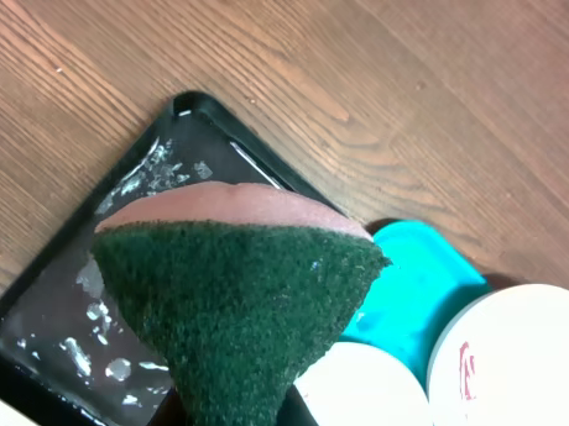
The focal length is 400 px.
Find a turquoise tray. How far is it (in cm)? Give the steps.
Pixel: (432, 283)
Opposite edges: (375, 346), (446, 242)
Size in pixels = sqrt((446 - 375)^2 + (346 - 242)^2) = 126 px
True size: about 11.6 cm
Distance from the camera = focal length * true size / size in pixels = 400 * 11.6 / 126 = 36.8 cm
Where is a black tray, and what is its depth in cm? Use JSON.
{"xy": [45, 345], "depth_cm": 32.2}
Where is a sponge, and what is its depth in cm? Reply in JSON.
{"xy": [239, 295], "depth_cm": 6.6}
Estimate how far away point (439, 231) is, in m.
0.386
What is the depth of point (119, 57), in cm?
33.0
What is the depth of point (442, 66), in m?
0.381
